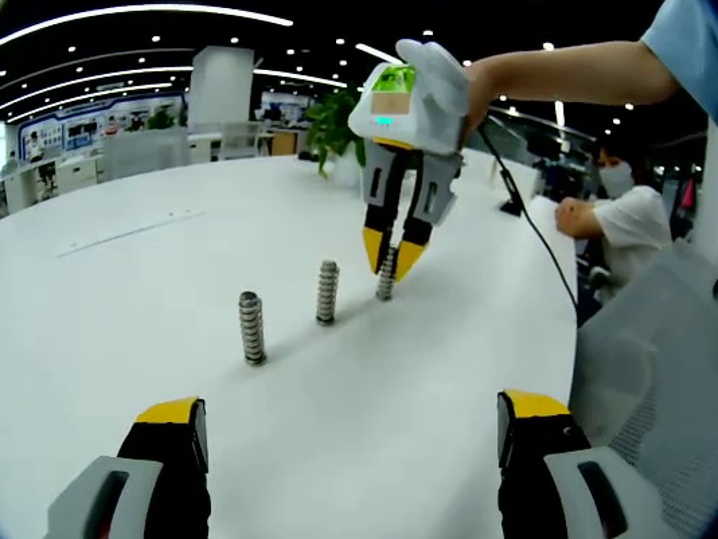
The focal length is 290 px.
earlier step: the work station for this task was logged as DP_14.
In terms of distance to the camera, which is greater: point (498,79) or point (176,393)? point (498,79)
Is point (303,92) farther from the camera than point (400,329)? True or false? True.
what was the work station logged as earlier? the work station was logged as DP_14.
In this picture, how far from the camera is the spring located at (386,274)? Roughly 11in from the viewpoint.
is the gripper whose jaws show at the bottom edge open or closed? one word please open
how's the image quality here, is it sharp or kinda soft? it's a bit soft and the white table looks very bright against the dark ceiling.
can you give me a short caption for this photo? a hand-held gripper grasps one of three small metal coils lined up on a white table.
